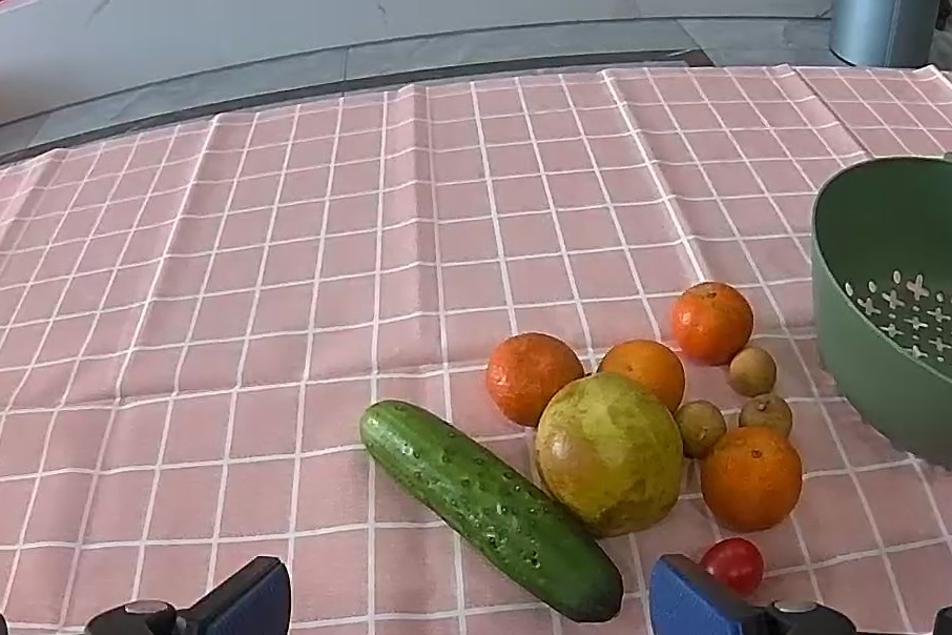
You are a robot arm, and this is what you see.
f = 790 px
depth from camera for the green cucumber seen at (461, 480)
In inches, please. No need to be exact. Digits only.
13
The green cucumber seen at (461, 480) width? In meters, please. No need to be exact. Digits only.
0.04
